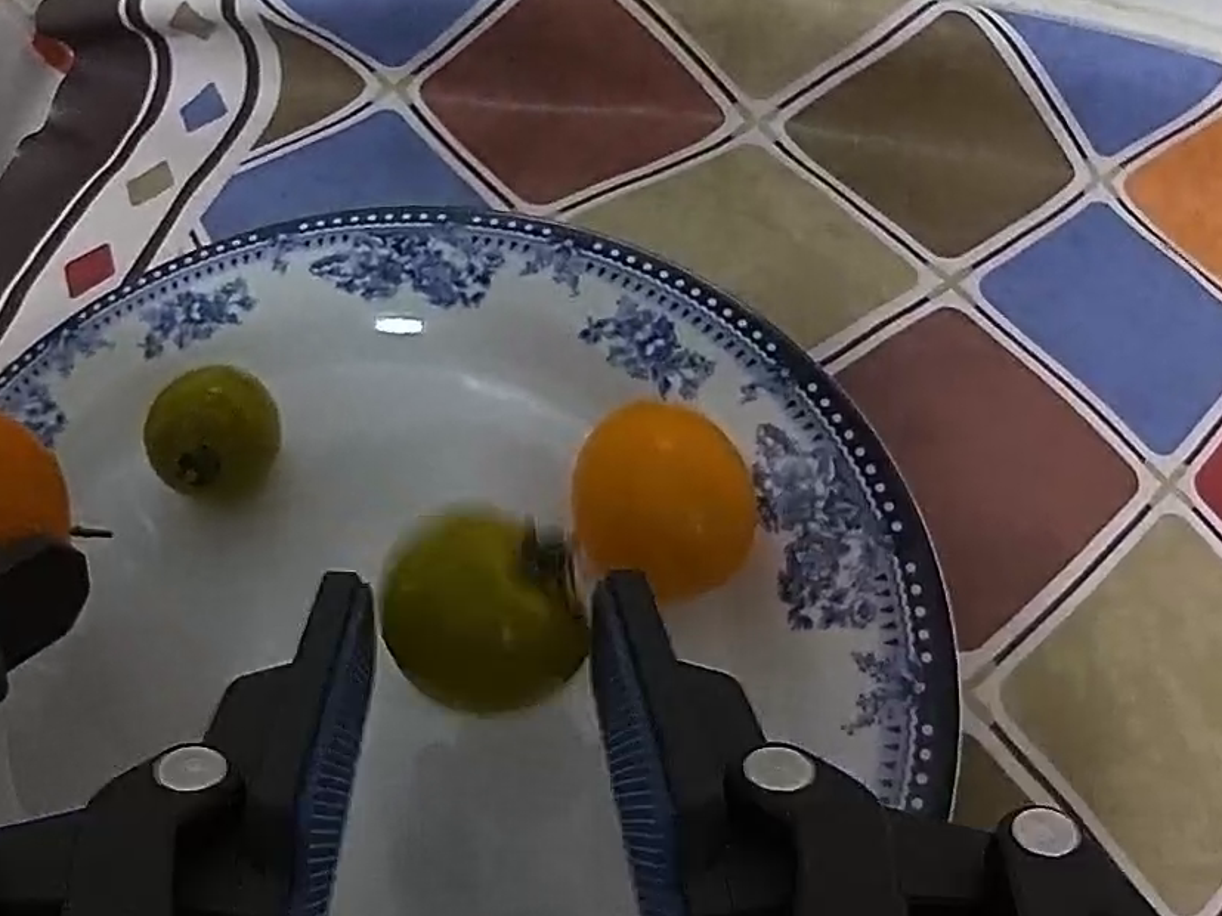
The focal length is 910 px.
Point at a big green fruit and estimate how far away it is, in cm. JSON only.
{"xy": [480, 618], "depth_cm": 11.1}
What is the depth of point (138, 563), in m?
0.177
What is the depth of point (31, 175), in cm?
27.3
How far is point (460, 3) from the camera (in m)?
0.247
